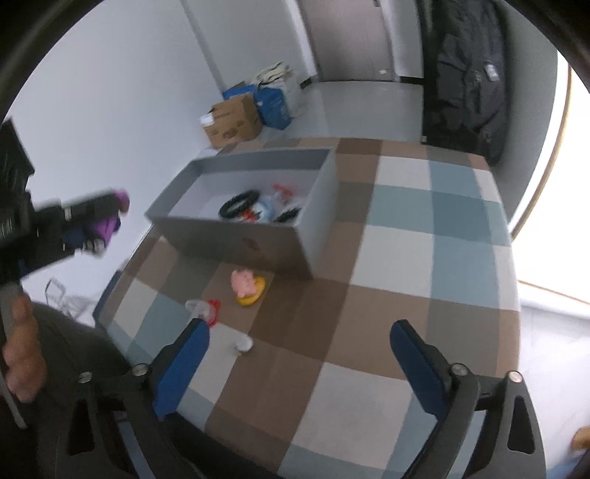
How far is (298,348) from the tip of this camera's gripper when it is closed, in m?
0.037

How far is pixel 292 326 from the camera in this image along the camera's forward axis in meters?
0.163

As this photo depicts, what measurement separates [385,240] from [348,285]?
0.054 m

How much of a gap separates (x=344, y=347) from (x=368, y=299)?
0.039 meters

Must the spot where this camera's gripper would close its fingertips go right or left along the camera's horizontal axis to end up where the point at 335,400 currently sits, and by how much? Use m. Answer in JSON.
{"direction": "right", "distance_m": 0.021}

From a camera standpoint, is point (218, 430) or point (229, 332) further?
point (229, 332)

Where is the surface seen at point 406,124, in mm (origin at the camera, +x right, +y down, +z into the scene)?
(630, -789, 1091)

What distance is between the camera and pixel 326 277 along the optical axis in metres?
0.181

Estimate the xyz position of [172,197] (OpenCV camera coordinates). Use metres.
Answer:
(-0.150, -0.069, 0.230)

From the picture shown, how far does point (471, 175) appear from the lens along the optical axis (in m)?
0.205

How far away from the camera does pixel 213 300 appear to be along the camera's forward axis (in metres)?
0.190

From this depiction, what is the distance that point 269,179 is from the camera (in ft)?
0.772

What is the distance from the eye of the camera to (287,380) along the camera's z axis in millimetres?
140

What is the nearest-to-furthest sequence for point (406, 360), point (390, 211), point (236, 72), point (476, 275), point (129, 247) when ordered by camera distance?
1. point (406, 360)
2. point (476, 275)
3. point (390, 211)
4. point (129, 247)
5. point (236, 72)

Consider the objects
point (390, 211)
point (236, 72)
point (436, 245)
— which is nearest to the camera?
point (436, 245)

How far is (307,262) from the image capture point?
16.2 centimetres

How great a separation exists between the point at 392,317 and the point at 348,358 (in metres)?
0.043

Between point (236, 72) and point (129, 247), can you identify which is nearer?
point (129, 247)

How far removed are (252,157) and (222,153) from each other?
19.6 centimetres

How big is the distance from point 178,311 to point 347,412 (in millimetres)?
173

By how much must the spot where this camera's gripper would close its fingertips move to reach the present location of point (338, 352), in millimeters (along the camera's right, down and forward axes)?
(25, 29, 15)

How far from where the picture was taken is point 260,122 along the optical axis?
1085 mm

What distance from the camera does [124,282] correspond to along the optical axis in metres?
0.239

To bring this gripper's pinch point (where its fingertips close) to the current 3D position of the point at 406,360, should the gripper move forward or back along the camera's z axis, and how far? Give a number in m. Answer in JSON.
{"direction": "back", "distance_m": 0.045}

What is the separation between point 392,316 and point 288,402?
9.4cm

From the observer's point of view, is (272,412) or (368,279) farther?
(368,279)

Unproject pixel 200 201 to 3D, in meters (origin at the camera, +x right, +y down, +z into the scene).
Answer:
(-0.132, -0.072, 0.271)
